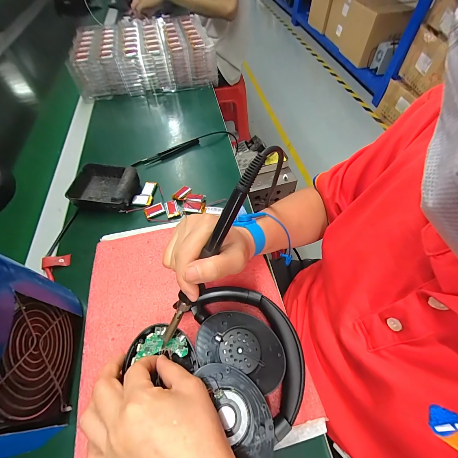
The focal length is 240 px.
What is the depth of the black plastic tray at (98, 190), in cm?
39.3
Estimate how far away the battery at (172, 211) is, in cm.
38.1
